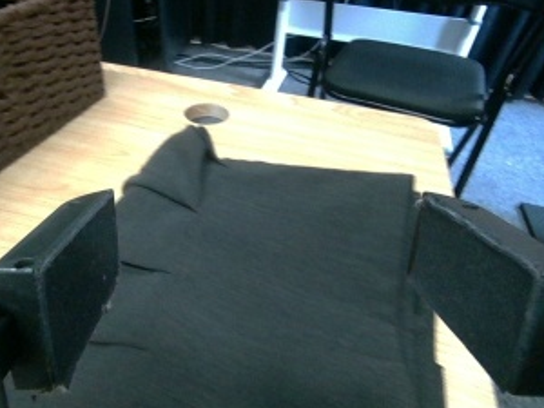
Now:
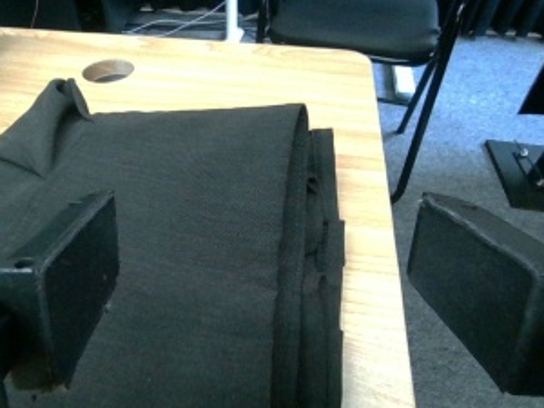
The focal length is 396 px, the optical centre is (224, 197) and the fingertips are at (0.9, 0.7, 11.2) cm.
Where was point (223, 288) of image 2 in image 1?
[352, 319]
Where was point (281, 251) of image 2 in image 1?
[398, 293]
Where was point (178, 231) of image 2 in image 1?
[310, 267]
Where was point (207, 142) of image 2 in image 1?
[330, 197]
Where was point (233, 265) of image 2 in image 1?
[358, 300]
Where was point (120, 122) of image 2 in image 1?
[250, 169]
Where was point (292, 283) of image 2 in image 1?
[407, 321]
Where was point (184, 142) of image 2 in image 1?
[309, 194]
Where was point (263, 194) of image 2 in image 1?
[382, 246]
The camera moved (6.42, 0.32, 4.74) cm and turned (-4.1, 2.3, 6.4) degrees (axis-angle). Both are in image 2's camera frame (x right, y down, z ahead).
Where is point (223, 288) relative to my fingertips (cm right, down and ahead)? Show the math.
In image 1: (352, 319)
Lens distortion: small
Corrected for the turn = (352, 319) rotated by (4.1, -2.3, -6.4) degrees = (343, 274)
Shift in x = 343 − 223 = 120 px
Pixels from centre = 343 − 224 = 119 px
Depth = (focal length × move right − pixels from centre × move ahead) / shift = (396 × 6.42 − 119 × 4.74) / 120 = (2542.32 − 564.06) / 120 = 1978.26 / 120 = 16.5 cm
Right of the camera = (x − centre x) × depth / focal length = (223 − 224) × 16.5 / 396 = 0.0 cm
Down from the camera = (y − centre y) × depth / focal length = (288 − 197) × 16.5 / 396 = 3.8 cm
From the fingertips = (right, down, depth) − fingertips = (0.0, 3.8, 16.5) − (0.9, 0.7, 11.2) = (-0.9, 3.1, 5.3) cm
Would closing now pinch that exact spot? no
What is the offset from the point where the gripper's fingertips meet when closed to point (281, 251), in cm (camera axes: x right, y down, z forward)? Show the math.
In image 1: (398, 293)
Lens distortion: small
Corrected for the turn = (398, 293) rotated by (4.1, -2.3, -6.4) degrees = (385, 244)
Shift in x = 385 − 281 = 104 px
Pixels from centre = 385 − 224 = 161 px
Depth = (focal length × move right − pixels from centre × move ahead) / shift = (396 × 6.42 − 161 × 4.74) / 104 = (2542.32 − 763.14) / 104 = 1779.18 / 104 = 17.1 cm
Right of the camera = (x − centre x) × depth / focal length = (281 − 224) × 17.1 / 396 = 2.5 cm
Down from the camera = (y − centre y) × depth / focal length = (251 − 197) × 17.1 / 396 = 2.3 cm
From the fingertips = (right, down, depth) − fingertips = (2.5, 2.3, 17.1) − (0.9, 0.7, 11.2) = (1.6, 1.6, 5.9) cm
Would closing now pinch that exact spot? no
